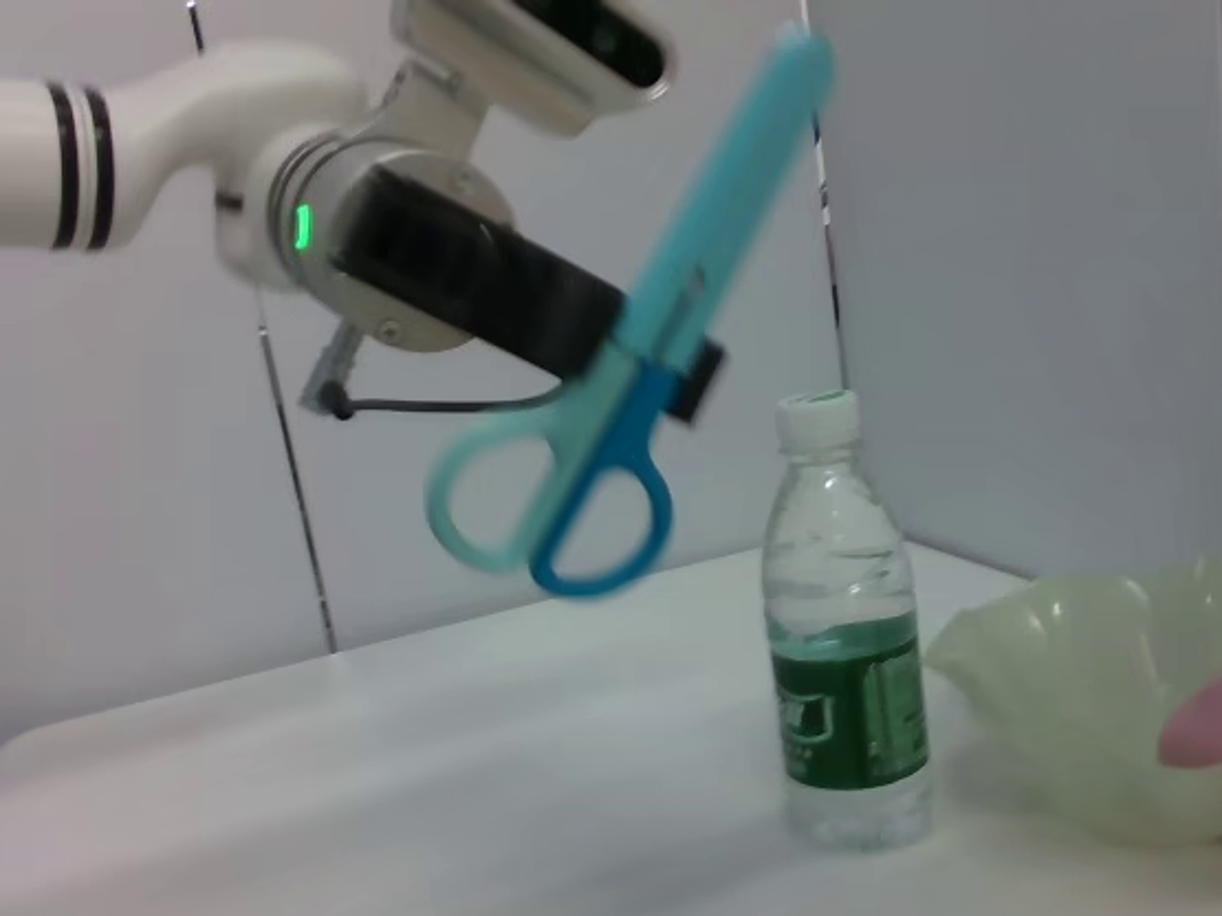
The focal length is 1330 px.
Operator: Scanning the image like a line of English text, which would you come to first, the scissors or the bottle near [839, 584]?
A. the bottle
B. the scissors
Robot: B
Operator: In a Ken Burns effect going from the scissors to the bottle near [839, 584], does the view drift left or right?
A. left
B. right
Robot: B
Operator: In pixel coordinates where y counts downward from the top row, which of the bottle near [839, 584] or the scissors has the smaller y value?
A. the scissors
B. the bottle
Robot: A
